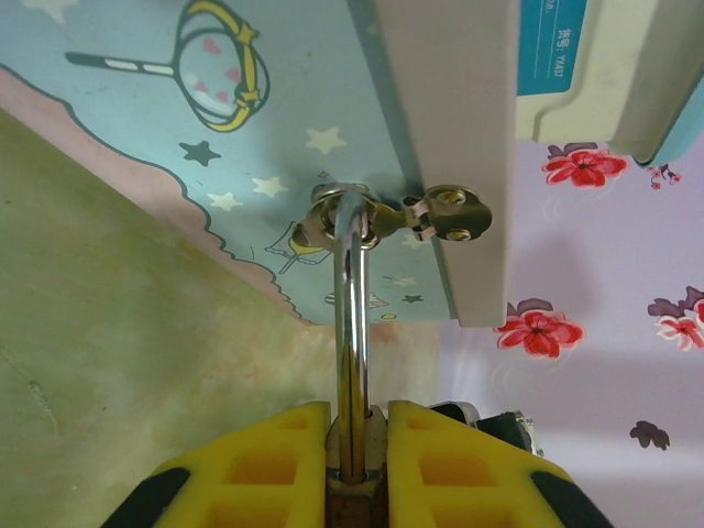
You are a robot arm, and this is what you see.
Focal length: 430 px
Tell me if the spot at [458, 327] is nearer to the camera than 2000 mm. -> Yep
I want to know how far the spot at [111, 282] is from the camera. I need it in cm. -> 9.2 cm
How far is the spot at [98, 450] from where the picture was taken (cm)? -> 8.8 cm
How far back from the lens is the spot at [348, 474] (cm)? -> 7.2 cm
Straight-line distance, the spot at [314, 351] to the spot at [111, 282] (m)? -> 0.113 m
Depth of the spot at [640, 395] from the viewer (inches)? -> 22.3 in
